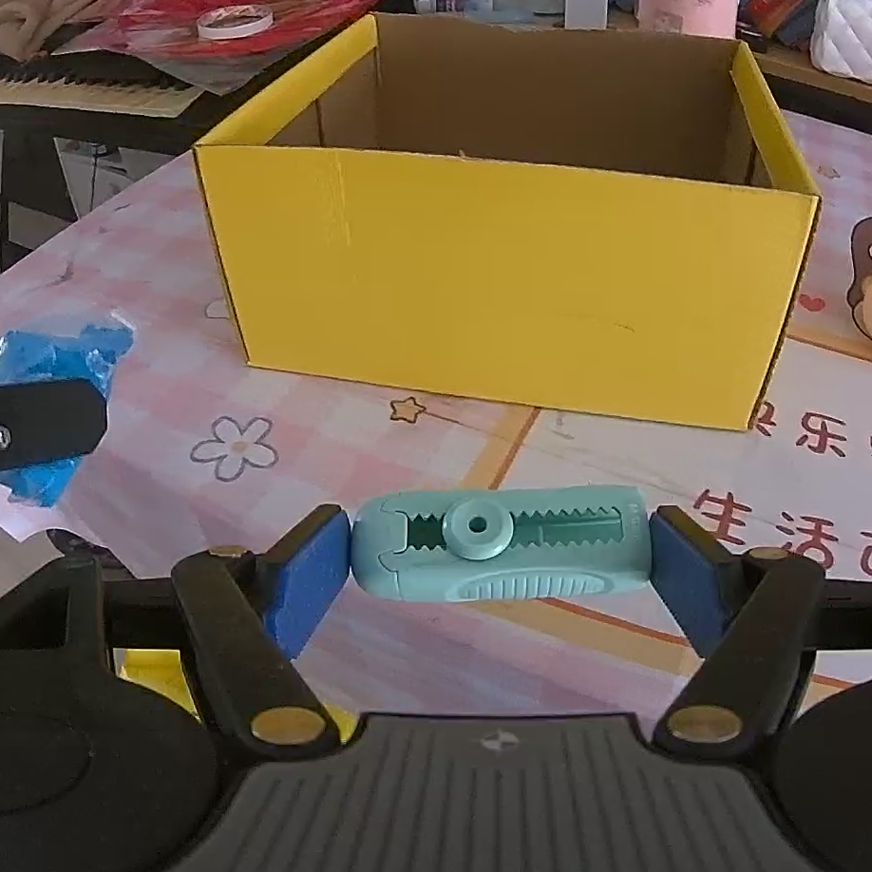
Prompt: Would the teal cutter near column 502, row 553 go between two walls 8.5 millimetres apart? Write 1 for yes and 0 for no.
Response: 0

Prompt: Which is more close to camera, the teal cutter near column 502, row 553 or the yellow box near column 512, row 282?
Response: the teal cutter

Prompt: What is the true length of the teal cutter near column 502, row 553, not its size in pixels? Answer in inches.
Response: 2.2 inches

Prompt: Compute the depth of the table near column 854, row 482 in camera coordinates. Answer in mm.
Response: 281 millimetres

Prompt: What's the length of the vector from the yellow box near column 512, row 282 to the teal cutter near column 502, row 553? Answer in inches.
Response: 6.2 inches

